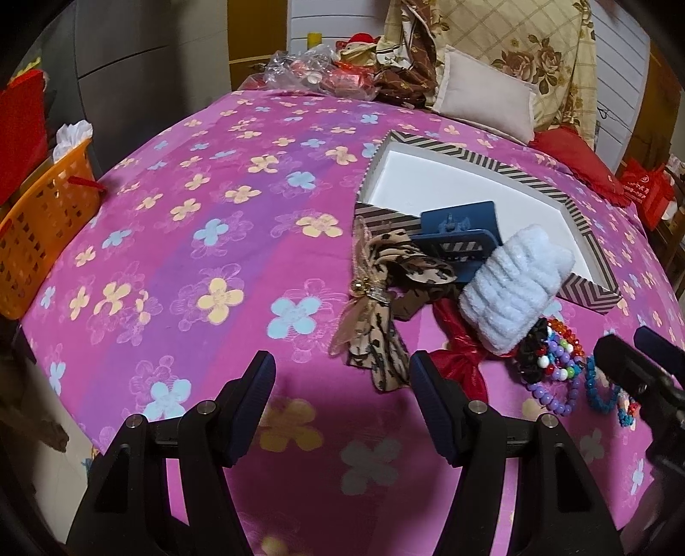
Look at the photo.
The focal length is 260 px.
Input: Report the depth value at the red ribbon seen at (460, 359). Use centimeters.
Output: 15.5 cm
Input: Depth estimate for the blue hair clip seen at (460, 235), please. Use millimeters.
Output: 152 mm
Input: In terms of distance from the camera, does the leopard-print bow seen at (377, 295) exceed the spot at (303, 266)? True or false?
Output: False
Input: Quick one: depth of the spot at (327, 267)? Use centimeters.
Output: 21.9 cm
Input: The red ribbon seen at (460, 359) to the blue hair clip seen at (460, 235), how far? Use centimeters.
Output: 8.0 cm
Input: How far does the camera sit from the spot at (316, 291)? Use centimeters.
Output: 20.3 cm
